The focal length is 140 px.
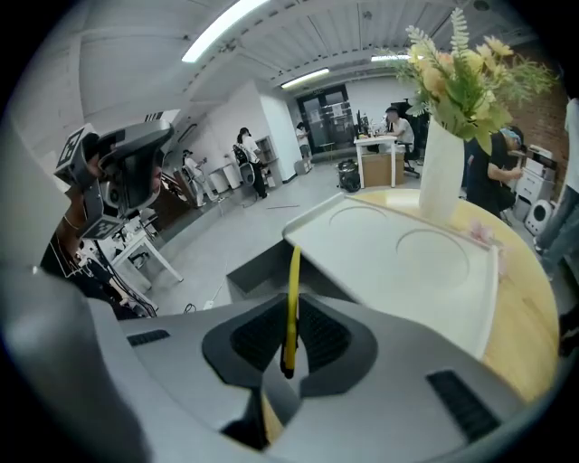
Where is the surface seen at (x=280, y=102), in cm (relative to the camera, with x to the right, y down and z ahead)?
(-35.8, -368.1, 317.2)

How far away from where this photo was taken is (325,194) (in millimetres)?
2313

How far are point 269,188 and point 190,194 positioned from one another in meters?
2.675

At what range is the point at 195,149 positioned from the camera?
4.028 meters

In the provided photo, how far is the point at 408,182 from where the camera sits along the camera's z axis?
5.879ft

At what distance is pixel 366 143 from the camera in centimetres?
162.7

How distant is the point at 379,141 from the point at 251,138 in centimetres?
242.2

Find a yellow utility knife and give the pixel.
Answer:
(292,290)

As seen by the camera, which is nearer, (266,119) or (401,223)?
(401,223)

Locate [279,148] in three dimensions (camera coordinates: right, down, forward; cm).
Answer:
(-36.5, -205.1, 326.7)

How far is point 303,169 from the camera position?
154.78 inches

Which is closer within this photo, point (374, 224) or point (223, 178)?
point (374, 224)

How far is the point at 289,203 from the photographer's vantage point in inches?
97.86

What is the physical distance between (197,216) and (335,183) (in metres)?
3.066

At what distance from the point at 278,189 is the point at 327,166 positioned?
1.853 metres

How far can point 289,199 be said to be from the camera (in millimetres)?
2615

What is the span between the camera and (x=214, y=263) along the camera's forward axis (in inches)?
63.69

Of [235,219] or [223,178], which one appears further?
[223,178]
